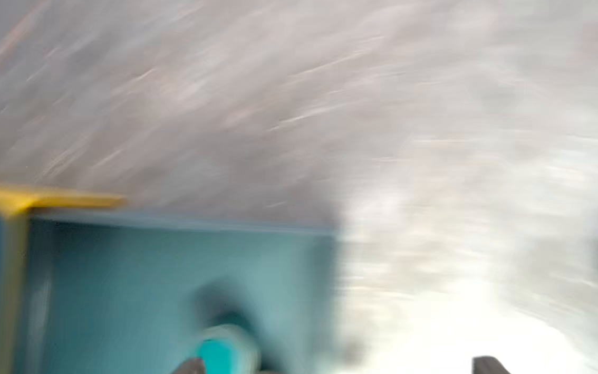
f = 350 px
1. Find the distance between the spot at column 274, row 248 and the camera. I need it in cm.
22.8 centimeters.
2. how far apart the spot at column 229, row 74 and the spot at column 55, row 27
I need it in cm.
13.2 centimeters.
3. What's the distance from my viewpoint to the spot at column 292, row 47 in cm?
23.0 centimeters.
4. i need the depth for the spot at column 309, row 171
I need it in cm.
22.6 centimeters.
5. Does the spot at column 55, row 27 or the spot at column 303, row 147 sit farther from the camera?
The spot at column 55, row 27.
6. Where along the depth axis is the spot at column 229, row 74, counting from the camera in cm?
23.8 centimeters.
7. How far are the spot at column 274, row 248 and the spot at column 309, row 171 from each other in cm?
5.0 centimeters.
